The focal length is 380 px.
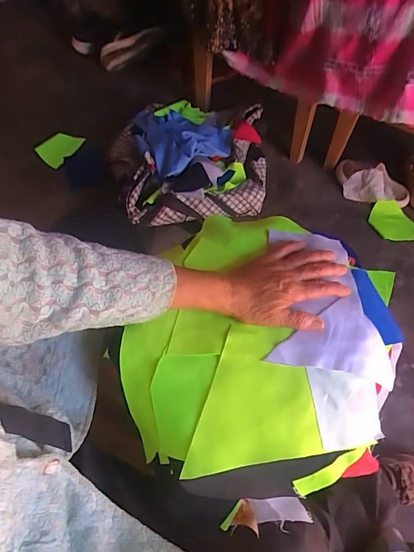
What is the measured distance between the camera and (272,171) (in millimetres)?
1124

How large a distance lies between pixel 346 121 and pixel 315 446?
2.759ft

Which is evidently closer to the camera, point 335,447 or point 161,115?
point 335,447

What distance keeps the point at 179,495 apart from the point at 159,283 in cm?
24.9

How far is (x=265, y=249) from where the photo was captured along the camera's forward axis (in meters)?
0.489

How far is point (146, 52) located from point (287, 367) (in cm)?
119.6

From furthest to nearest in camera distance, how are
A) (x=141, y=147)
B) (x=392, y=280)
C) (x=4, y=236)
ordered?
(x=141, y=147), (x=392, y=280), (x=4, y=236)

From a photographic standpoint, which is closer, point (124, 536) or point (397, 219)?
point (124, 536)

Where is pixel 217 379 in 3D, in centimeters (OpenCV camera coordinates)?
(1.2, 11.4, 40.9)

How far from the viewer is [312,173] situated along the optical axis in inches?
44.53

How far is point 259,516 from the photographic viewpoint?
0.407m

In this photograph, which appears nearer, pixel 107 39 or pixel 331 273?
pixel 331 273

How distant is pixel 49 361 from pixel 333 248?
38.9cm

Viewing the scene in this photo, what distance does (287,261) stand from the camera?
466 millimetres

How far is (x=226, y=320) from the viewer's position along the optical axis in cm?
44.3

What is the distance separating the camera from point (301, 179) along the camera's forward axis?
1.133 m

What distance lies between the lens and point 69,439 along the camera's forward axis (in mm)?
405

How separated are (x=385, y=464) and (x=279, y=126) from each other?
930 millimetres

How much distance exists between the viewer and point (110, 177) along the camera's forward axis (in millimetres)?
1179

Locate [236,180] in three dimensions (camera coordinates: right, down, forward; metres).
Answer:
(0.087, -0.265, 1.088)

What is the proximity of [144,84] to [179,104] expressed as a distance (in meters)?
0.219

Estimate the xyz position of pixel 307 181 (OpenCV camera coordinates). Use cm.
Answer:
(29.9, -27.6, 112.7)

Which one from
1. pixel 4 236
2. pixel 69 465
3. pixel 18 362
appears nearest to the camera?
pixel 4 236
